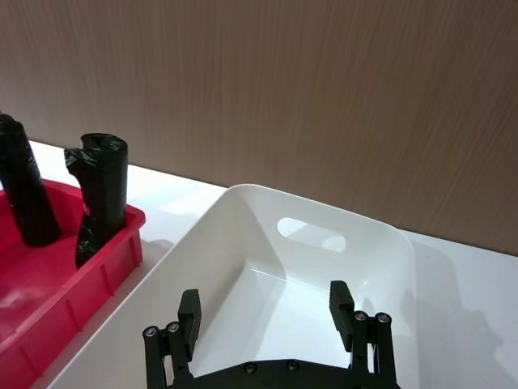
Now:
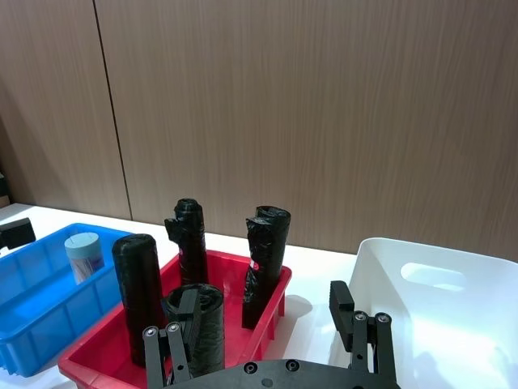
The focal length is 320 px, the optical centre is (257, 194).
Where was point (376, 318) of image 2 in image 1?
on the gripper
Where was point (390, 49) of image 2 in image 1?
out of view
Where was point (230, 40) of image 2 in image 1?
out of view
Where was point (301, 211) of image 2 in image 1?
[199, 139]
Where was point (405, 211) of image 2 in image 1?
[314, 150]
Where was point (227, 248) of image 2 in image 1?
hidden
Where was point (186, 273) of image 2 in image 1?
[17, 210]
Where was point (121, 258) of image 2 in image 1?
out of view
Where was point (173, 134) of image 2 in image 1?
[34, 21]
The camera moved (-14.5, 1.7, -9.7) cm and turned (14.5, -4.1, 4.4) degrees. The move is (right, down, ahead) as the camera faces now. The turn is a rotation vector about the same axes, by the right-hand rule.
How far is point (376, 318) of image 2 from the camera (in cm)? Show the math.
Same point in image 1: it moves with the camera, so can't triangulate
Depth by eye ≈ 13.8 cm
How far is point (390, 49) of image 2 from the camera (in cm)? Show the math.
Same point in image 1: out of view, so can't triangulate
Depth by eye ≈ 48.3 cm
